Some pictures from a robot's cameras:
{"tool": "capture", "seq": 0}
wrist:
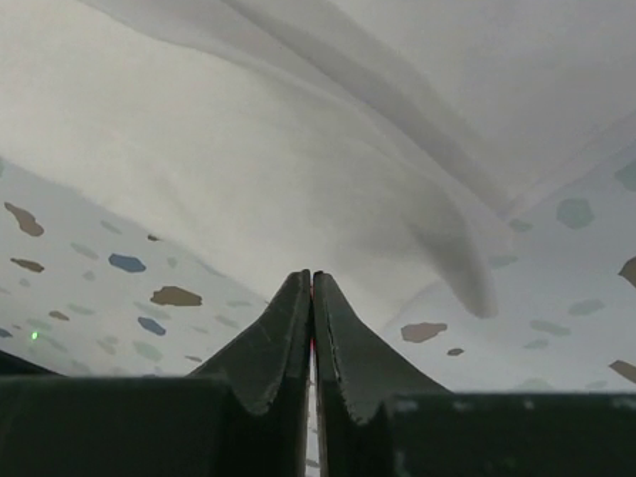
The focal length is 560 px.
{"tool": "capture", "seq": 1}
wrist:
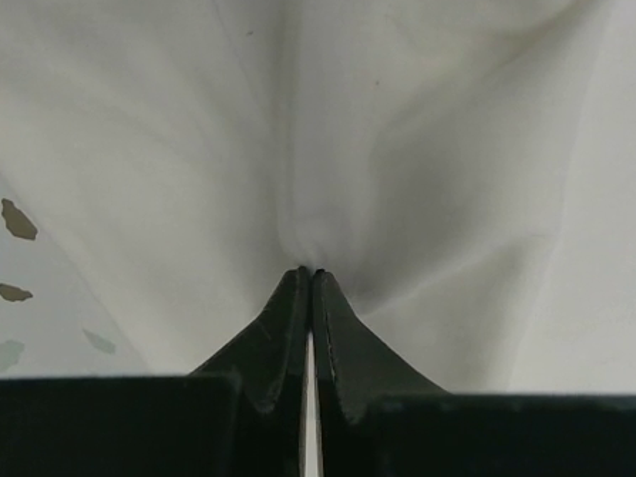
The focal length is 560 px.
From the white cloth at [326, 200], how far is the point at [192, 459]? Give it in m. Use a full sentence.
From the white cloth at [326, 200] to the point at [192, 459] it is 0.116 m.
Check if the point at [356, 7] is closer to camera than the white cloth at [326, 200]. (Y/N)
Y.
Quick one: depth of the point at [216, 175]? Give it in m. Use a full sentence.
The point at [216, 175] lies at roughly 0.145 m from the camera.
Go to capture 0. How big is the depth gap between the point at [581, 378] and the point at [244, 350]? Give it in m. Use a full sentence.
The depth gap between the point at [244, 350] and the farther point at [581, 378] is 0.121 m.
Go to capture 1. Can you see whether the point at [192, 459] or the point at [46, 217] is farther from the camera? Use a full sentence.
Comparing how far the point at [192, 459] and the point at [46, 217] are from the camera, the farther is the point at [46, 217].
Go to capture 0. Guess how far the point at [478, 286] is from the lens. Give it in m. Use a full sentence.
From the lens, the point at [478, 286] is about 0.180 m away.
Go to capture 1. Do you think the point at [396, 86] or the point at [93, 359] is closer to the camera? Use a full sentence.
Measured from the camera, the closer of the point at [396, 86] and the point at [93, 359] is the point at [396, 86].
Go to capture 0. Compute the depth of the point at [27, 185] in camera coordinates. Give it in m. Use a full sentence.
The distance between the lens and the point at [27, 185] is 0.193 m.
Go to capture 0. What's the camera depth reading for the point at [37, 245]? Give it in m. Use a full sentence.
Along the camera's viewing axis, the point at [37, 245] is 0.226 m out.
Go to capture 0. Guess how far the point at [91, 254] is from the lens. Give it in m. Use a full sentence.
Seen from the camera, the point at [91, 254] lies at a depth of 0.222 m.
